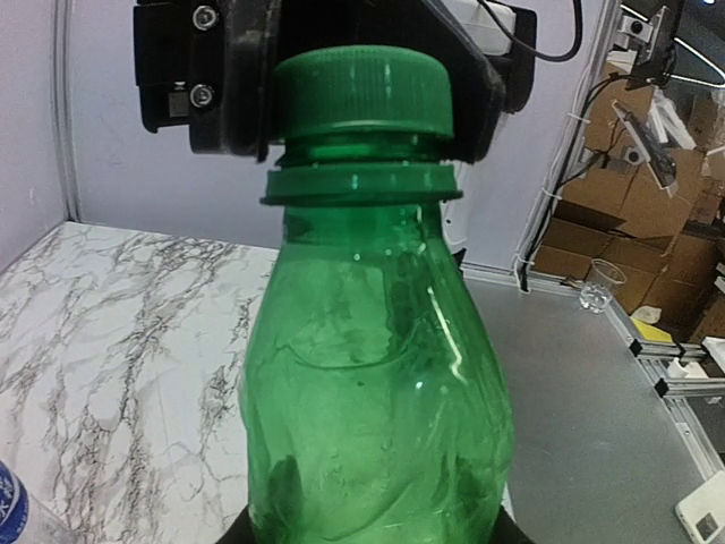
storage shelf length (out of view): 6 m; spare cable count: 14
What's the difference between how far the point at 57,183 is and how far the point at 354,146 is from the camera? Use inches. Roughly 22.3 inches farther from the camera.
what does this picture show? it shows a close-up of a green bottle in a robot workspace, with marbled and grey surfaces behind it and cardboard boxes off to the right.
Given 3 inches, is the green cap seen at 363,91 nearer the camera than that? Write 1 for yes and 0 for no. 1
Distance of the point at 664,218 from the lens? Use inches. The point at 664,218 sits about 74.6 inches away.
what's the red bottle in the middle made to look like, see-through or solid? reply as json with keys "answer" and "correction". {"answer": "see-through", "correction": "the bottle in the middle is green, not red"}
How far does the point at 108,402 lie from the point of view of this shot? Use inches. It's 14.0 inches away.
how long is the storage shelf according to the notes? the storage shelf is 6 m long.
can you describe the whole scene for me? a green plastic bottle stands right in front of the camera, with a black robot arm or gripper part behind its top. behind it there's a white marbled surface on the left and a plain grey surface on the right. cardboard boxes, cables and a clear cup can be seen over on the right side.
